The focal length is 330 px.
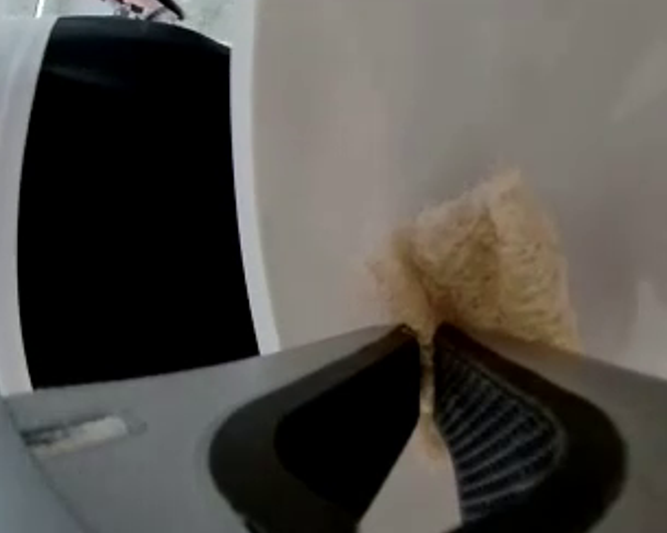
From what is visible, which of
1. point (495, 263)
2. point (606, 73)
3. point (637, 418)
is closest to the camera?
point (637, 418)

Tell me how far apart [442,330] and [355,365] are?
3.6cm

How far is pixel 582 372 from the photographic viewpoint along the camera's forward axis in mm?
66

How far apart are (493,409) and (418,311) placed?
4.5cm

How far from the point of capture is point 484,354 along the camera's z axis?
0.09 m

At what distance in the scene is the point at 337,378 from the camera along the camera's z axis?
0.08 metres

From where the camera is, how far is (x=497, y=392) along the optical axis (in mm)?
76

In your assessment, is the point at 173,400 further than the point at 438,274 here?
No

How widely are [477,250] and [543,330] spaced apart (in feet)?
0.13

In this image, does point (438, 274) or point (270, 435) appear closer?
point (270, 435)

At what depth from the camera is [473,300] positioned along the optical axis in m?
0.11

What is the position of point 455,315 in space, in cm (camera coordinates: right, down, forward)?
(4.2, 1.9, 11.4)

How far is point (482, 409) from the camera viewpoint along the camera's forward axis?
8.5 cm

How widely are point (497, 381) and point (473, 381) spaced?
0.043ft

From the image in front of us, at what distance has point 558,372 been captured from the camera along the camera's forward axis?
69mm

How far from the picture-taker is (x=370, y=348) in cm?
10.3

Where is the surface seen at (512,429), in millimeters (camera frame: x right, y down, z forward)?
(39, 41, 72)
